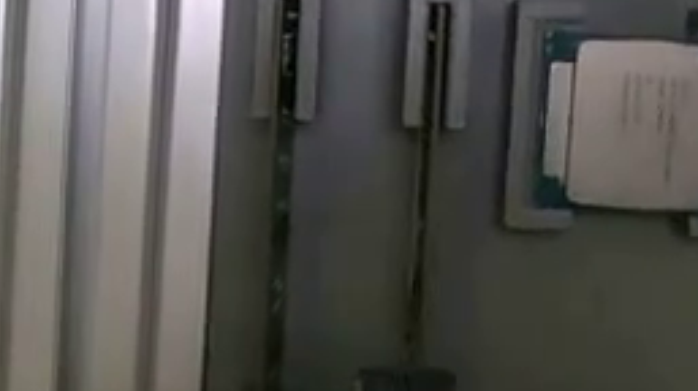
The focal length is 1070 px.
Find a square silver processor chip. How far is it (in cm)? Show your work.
Position in the image: (647, 101)
Opposite edges: (639, 42), (639, 210)
Span in the image = 210 - 42 = 168 px
True span: about 4.2 cm
Distance from the camera = focal length * true span / span in the image = 1070 * 4.2 / 168 = 26.8 cm
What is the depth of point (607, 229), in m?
0.281
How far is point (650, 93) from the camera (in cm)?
26.6
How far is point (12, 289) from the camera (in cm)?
28.8
